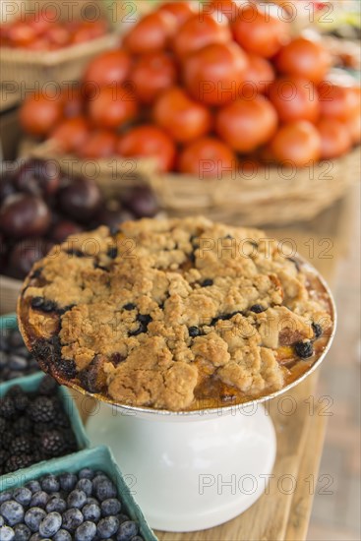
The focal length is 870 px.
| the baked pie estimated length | 242 millimetres |
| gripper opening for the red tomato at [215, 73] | 76 millimetres |
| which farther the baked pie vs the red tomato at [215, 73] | the red tomato |
